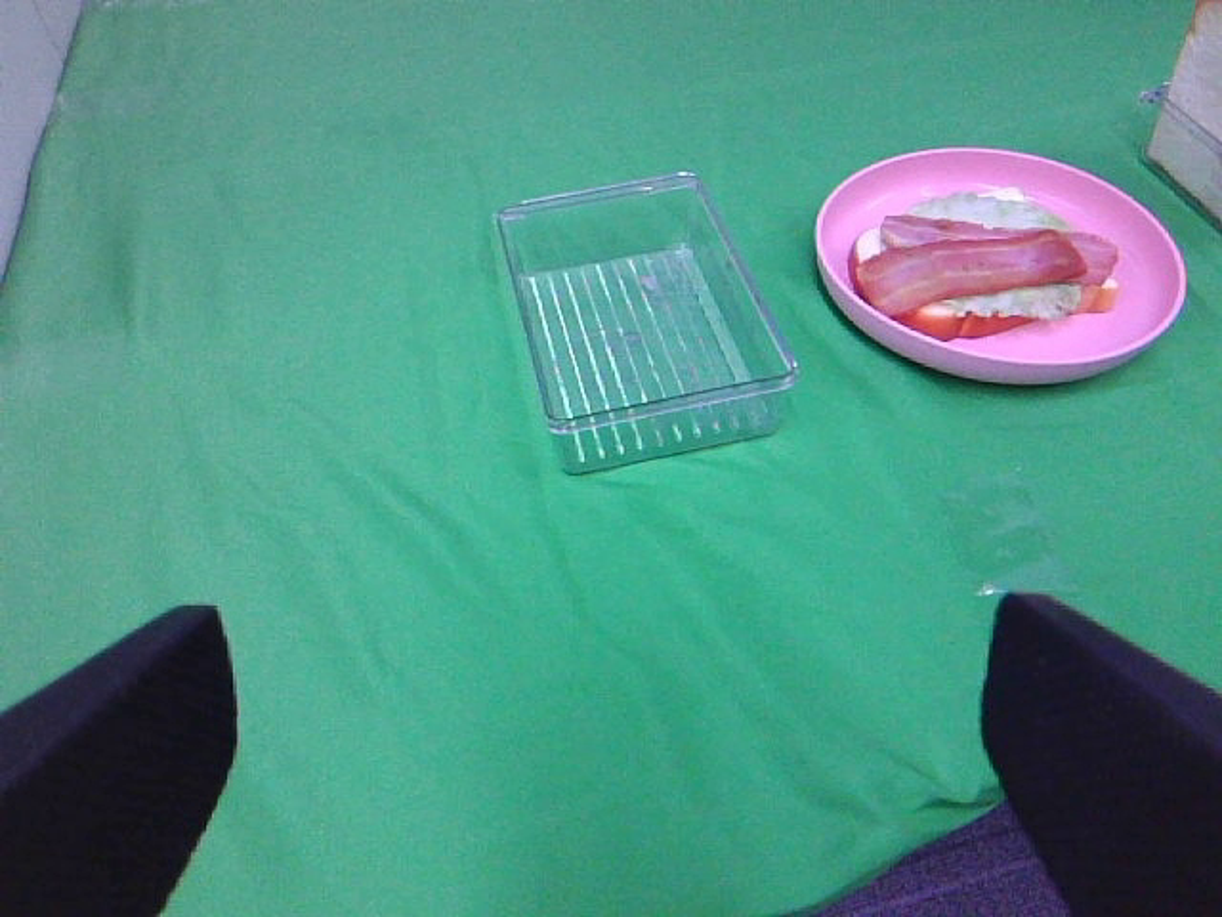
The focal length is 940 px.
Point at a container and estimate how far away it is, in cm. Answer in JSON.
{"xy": [659, 352], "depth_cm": 56.2}
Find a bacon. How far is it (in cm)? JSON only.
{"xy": [902, 277], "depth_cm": 56.0}
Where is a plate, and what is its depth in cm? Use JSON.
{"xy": [1072, 348], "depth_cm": 54.3}
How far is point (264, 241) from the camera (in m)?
0.652
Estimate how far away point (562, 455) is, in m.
0.505
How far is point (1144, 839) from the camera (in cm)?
9.1
